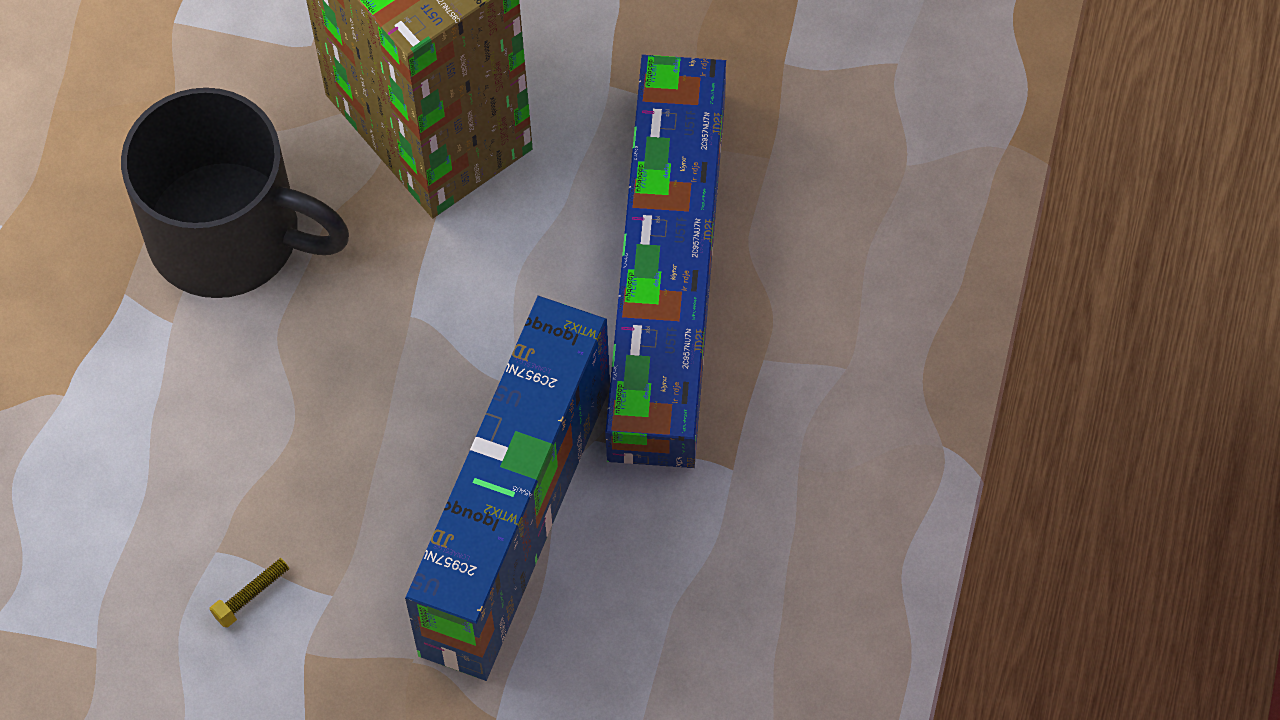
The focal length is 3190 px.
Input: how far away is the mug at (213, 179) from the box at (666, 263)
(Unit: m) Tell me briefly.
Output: Around 0.25 m.
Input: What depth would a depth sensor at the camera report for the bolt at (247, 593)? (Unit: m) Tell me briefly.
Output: Somewhere near 1.58 m.
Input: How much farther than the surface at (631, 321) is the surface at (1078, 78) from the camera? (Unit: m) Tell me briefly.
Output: That's about 0.80 m.
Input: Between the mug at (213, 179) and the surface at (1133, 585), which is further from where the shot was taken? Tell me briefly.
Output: Looks like the surface at (1133, 585).
